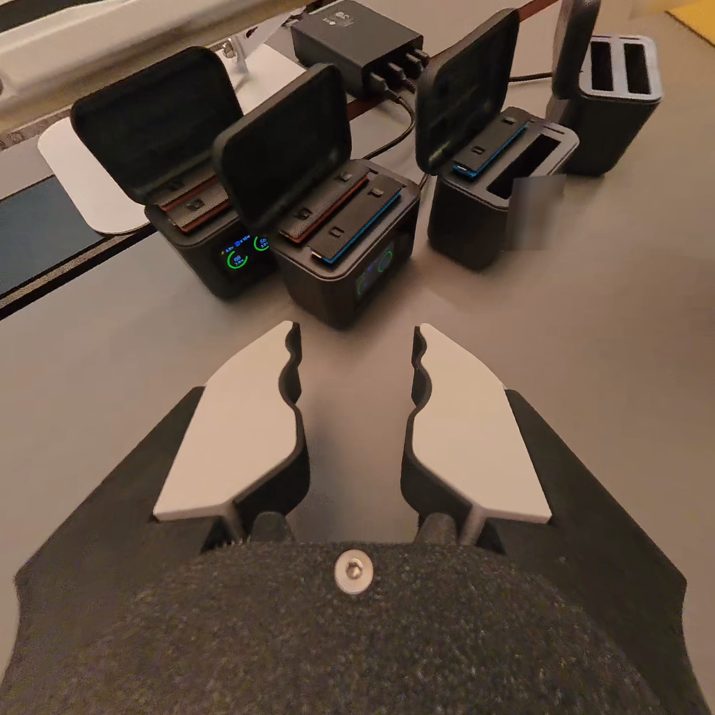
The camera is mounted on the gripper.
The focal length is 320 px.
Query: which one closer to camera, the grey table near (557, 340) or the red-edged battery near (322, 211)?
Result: red-edged battery
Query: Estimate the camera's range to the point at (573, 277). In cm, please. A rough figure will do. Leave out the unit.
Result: 19
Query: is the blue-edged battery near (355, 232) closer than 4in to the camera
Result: no
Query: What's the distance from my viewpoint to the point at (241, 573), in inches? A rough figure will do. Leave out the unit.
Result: 2
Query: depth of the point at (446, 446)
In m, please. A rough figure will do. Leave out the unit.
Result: 0.07
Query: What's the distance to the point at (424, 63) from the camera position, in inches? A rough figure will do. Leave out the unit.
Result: 11
